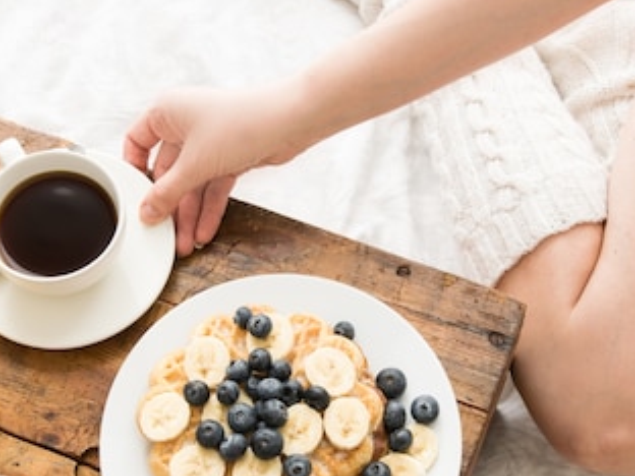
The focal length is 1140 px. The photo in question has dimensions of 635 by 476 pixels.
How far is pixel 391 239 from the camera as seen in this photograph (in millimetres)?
1523

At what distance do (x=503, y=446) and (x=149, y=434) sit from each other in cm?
53

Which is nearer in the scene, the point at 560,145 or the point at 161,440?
the point at 161,440

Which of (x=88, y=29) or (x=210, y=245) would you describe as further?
(x=88, y=29)

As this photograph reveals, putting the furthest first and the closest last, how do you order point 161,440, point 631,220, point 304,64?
point 304,64 > point 631,220 > point 161,440

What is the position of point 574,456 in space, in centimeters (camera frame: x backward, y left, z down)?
(-133, -30, 26)

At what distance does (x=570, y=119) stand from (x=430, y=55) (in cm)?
32

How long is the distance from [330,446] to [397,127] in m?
0.65

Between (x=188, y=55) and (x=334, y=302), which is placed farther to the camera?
(x=188, y=55)

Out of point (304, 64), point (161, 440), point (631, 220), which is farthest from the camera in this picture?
point (304, 64)

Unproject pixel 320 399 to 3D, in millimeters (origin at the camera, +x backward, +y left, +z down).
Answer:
(-1057, -3, 150)

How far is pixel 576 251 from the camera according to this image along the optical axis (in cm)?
130

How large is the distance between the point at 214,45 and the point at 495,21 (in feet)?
1.94

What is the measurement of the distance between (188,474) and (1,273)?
0.99ft

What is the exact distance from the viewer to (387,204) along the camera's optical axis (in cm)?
155

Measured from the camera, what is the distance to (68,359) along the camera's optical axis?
1146mm

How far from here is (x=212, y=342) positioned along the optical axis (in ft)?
3.56

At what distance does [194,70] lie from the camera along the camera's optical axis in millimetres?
1642

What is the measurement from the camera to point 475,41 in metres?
1.17

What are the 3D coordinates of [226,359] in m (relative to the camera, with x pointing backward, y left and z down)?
(-1.08, 0.09, 0.12)

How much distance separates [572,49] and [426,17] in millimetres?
419

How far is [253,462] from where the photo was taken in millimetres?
1042

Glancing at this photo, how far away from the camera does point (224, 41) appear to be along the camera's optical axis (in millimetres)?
1659
